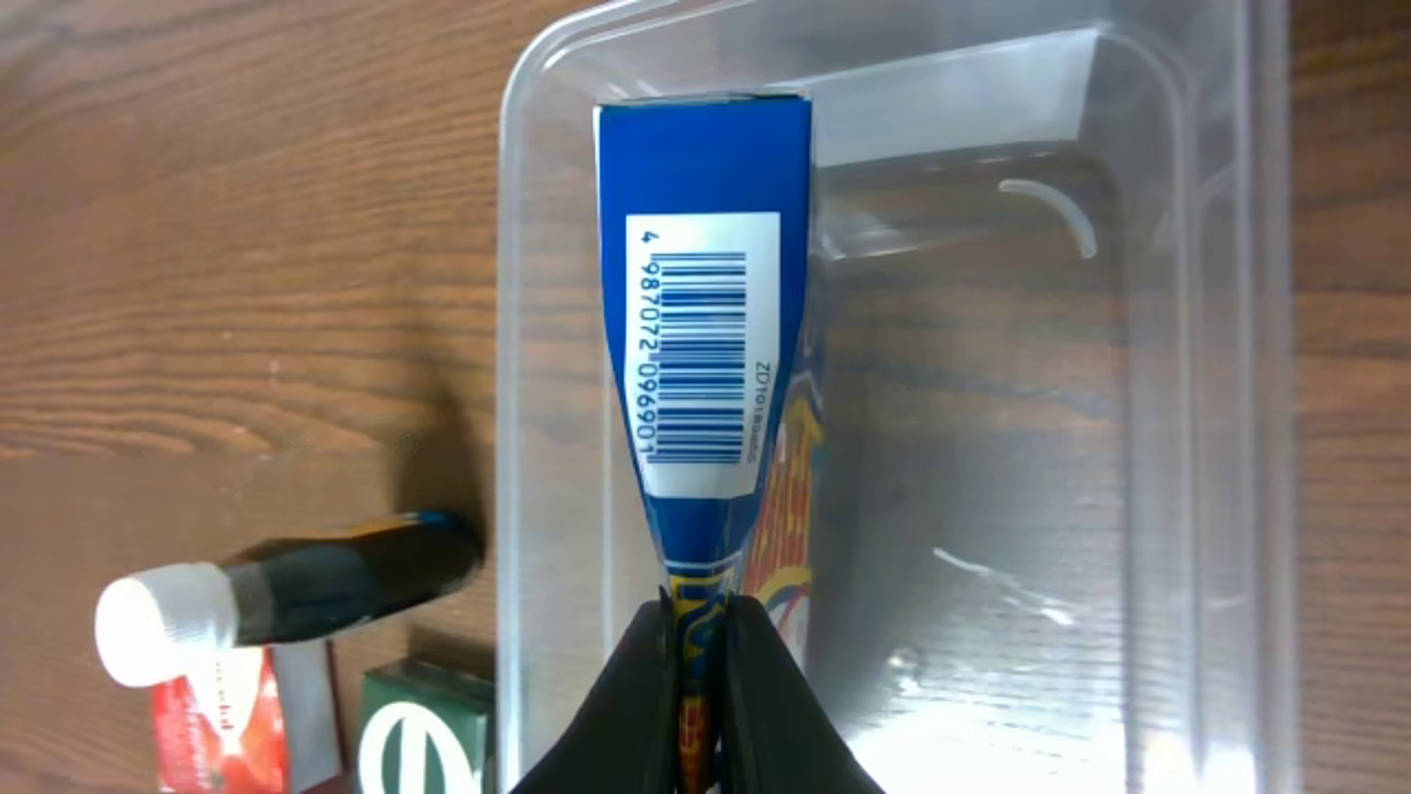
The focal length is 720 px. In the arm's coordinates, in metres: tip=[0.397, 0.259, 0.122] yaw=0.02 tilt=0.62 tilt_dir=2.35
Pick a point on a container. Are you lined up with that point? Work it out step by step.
Container: pixel (1050, 653)
Where the gripper would land, going straight down: (894, 516)
Offset right in the picture ≈ 0.041 m
Offset up in the picture ≈ -0.034 m
Picture right, in the arm's axes = (cos(yaw), sin(yaw)) = (cos(0.02), sin(0.02)) = (1.000, 0.020)
Picture up, in the arm's axes = (-sin(yaw), cos(yaw)) = (-0.020, 1.000)
Move = offset right · picture right + offset up · picture up = 0.041 · (1.000, 0.020) + (-0.034) · (-0.020, 1.000) = (0.042, -0.033) m
New position = tip + move = (0.397, 0.259) + (0.042, -0.033) = (0.439, 0.226) m
Distance to move = √(0.042² + (-0.033)²) = 0.053 m
Lined up (within 0.02 m)? 0.053 ≥ 0.02, so no
